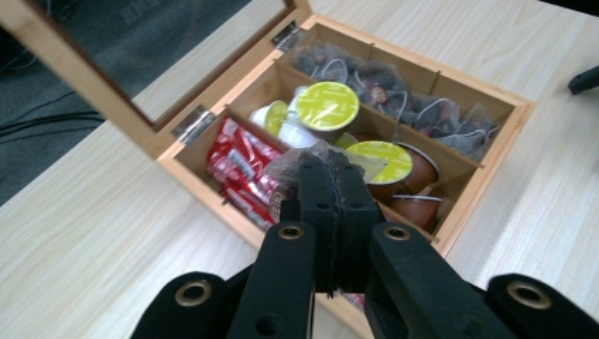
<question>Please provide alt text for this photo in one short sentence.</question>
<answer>A black gripper reaches over a compartmented wooden box holding red packets, capsules and translucent bags.</answer>
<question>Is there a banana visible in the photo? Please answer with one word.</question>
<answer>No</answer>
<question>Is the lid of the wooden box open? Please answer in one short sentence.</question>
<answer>Yes, the lid of the wooden box is open.</answer>
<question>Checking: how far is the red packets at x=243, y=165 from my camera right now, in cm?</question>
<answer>approximately 24.7 cm</answer>
